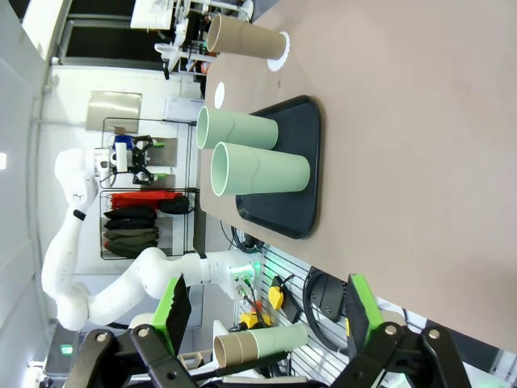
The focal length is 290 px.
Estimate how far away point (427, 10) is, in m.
0.272
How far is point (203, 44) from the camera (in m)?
2.829
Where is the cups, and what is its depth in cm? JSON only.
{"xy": [259, 169], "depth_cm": 45.7}
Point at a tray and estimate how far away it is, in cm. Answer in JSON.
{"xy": [310, 133], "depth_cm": 50.7}
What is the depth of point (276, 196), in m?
0.613
